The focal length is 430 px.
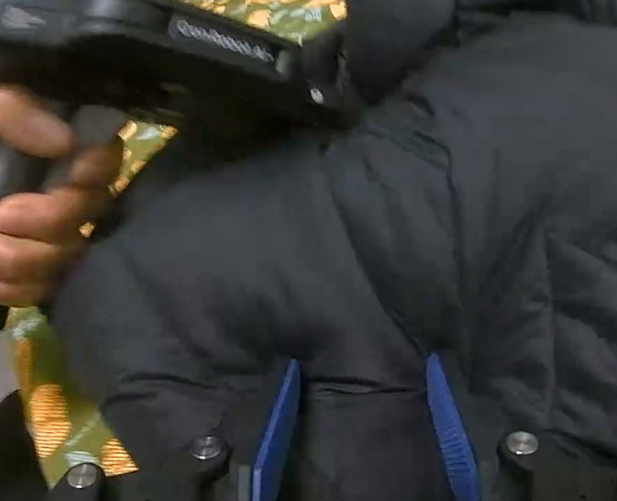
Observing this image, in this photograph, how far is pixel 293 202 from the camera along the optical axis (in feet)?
0.46

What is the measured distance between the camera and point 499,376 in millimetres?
110

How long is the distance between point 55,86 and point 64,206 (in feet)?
0.15

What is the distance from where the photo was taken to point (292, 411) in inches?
3.92

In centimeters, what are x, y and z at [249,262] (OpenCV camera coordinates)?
(-1.8, 0.4, 13.2)

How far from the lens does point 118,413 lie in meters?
0.12

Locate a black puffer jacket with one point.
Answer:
(577, 160)

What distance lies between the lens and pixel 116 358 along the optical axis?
5.19 inches

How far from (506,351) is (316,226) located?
6.8 centimetres

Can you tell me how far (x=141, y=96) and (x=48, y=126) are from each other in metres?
0.03

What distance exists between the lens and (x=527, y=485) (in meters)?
0.06

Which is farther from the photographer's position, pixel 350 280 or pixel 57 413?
pixel 57 413

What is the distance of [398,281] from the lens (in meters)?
0.12

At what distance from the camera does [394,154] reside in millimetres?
137

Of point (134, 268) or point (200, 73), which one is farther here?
point (134, 268)

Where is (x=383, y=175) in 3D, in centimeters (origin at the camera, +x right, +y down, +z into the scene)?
(2.3, -2.4, 13.3)

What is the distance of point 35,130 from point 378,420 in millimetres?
139
